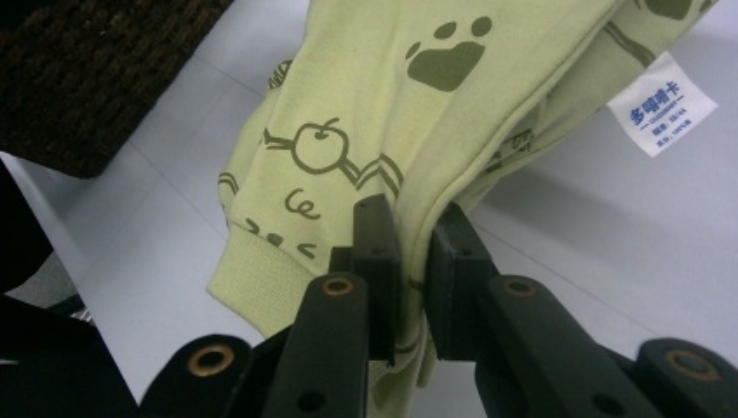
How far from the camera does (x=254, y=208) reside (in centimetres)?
11.3

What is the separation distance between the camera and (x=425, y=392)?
16.8 cm

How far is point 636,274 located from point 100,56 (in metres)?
0.360

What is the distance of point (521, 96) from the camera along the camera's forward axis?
0.263ft

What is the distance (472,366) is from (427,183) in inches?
4.38

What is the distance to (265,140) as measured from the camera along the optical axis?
12.2 cm

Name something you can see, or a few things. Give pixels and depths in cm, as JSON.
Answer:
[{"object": "white care label", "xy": [662, 103], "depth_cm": 17.0}]

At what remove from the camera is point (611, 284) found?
0.507 ft

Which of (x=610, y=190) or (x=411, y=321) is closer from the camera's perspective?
(x=411, y=321)

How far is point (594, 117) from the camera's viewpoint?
0.590 feet

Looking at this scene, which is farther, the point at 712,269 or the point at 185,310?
the point at 185,310

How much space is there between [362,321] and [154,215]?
0.267 m

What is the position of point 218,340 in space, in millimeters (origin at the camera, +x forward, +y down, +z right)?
(60, 21, -24)

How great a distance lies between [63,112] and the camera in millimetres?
279

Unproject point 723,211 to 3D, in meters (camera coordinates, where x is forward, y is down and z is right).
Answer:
(0.148, 0.001, 0.140)

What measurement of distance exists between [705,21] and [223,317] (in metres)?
0.290

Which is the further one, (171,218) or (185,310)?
(171,218)

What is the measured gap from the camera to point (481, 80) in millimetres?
88
